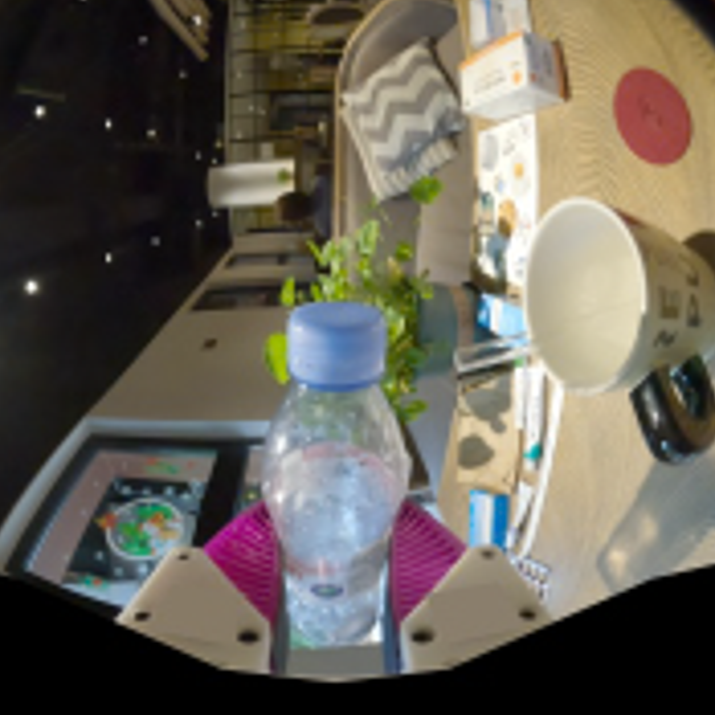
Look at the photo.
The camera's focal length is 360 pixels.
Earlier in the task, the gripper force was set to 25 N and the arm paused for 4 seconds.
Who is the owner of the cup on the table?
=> The photo cannot tell this.
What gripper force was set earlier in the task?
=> 25 N
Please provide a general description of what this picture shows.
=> A gripper with magenta fingers holds a clear plastic bottle with a blue cap near a wooden table bearing a cup and other items, with a leafy plant, a cushioned seat and a zigzag-patterned pillow beyond.
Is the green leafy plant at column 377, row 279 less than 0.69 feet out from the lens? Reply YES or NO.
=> NO
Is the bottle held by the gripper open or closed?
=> The bottle is closed with its cap.
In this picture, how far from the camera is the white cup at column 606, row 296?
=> Seen from the camera, the white cup at column 606, row 296 lies at a depth of 0.5 feet.
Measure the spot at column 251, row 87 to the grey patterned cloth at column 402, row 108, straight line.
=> The 3D distance between the spot at column 251, row 87 and the grey patterned cloth at column 402, row 108 comes to 17.7 feet.
